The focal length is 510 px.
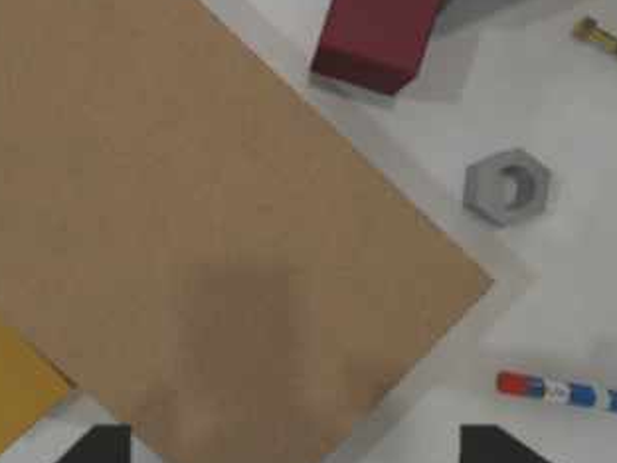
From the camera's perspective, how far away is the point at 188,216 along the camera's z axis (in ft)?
0.611

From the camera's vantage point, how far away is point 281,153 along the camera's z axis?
0.189 metres

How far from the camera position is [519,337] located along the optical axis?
0.266 meters

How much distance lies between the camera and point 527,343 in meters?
0.266

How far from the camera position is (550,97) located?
260mm

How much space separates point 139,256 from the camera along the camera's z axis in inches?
7.28

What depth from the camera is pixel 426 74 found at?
0.828 feet
